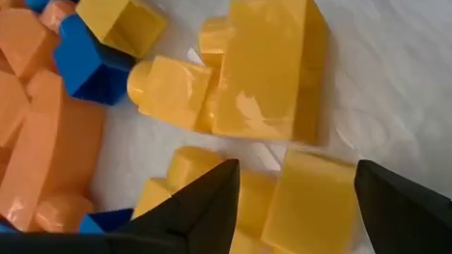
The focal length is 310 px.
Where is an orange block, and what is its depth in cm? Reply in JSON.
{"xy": [5, 102], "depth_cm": 21.0}
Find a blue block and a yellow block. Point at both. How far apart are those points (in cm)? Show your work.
Blue block: pixel (94, 66), depth: about 17.6 cm
Yellow block: pixel (314, 206), depth: about 11.7 cm
Gap in the image plane: about 13.1 cm
Depth gap = 17.6 - 11.7 = 5.9 cm
Total distance = sqrt(gap in the image plane^2 + depth gap^2) = sqrt(13.1^2 + 5.9^2) = 14.4 cm
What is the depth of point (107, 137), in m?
0.207
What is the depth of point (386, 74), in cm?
14.1
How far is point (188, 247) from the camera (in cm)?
6.0
